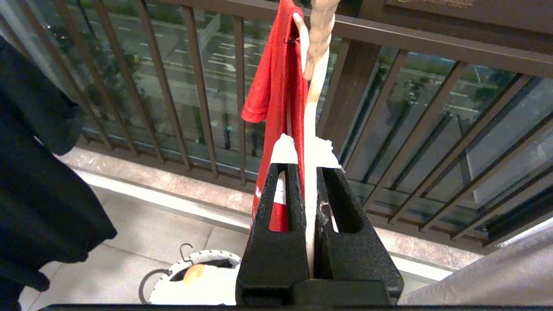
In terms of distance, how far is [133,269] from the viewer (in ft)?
4.355

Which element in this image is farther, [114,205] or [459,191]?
[114,205]

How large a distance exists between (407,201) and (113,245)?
1.382 m

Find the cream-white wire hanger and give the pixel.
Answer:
[309, 130]

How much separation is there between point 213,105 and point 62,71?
0.571 m

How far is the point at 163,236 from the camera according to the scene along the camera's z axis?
1.421 metres

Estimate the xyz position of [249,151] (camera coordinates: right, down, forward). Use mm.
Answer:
(-113, -26, 1100)

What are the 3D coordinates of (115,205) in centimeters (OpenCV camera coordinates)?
(-88.4, 25.7, 151.0)

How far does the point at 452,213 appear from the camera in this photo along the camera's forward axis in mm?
1068

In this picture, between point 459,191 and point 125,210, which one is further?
point 125,210

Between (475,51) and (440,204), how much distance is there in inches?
26.83

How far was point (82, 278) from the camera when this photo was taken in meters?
1.303

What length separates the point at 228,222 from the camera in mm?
1422

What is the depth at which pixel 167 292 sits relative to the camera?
92.8cm

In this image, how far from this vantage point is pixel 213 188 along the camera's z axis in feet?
4.198

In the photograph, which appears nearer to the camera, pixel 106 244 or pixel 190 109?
pixel 190 109

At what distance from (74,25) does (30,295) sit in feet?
3.981

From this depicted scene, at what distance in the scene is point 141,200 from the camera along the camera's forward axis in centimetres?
148.1
